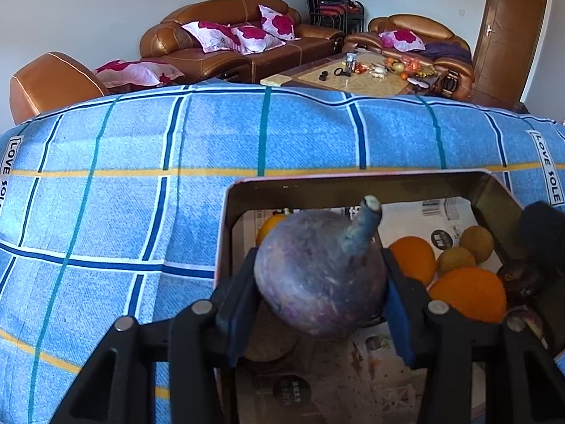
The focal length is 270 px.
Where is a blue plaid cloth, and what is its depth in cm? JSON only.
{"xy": [104, 230], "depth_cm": 15.8}
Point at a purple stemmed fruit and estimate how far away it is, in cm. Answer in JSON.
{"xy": [321, 278], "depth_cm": 8.0}
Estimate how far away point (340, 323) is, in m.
0.080
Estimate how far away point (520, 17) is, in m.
2.495
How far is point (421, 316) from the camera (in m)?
0.073
